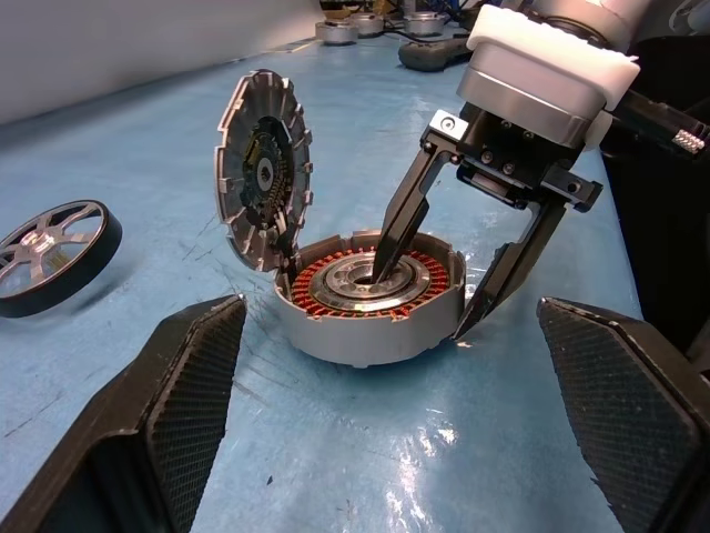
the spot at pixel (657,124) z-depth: 6 inches
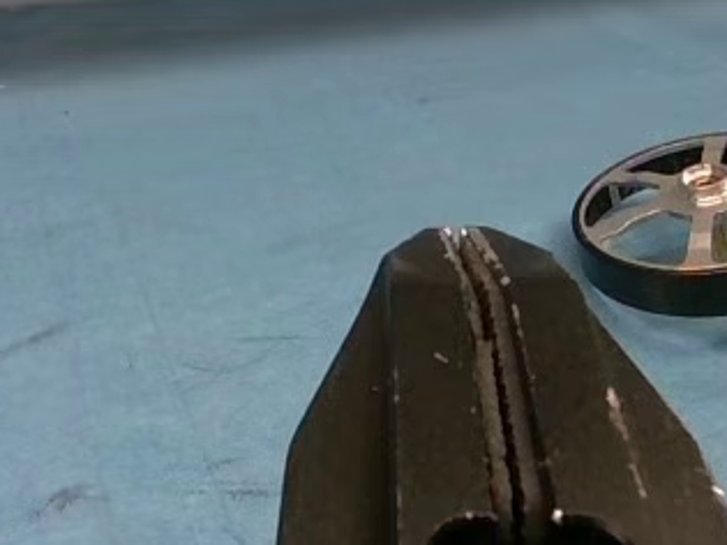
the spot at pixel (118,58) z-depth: 18 inches
